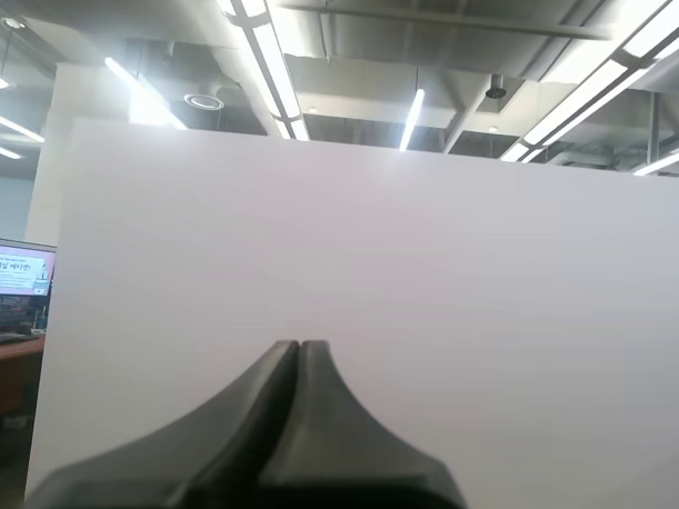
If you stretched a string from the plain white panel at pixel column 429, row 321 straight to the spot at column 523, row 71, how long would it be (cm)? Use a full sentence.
The vector from the plain white panel at pixel column 429, row 321 to the spot at column 523, row 71 has a length of 233.9 centimetres.
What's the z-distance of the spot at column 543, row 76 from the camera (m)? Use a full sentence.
The distance from the camera to the spot at column 543, row 76 is 2.442 metres.
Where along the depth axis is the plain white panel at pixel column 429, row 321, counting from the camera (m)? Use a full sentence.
From where the picture was taken, the plain white panel at pixel column 429, row 321 is about 0.605 metres away.
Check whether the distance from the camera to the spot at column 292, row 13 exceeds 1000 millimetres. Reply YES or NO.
YES
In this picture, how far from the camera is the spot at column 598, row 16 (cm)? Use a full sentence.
The spot at column 598, row 16 sits 197.0 centimetres from the camera.
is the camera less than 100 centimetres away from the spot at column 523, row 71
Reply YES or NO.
NO
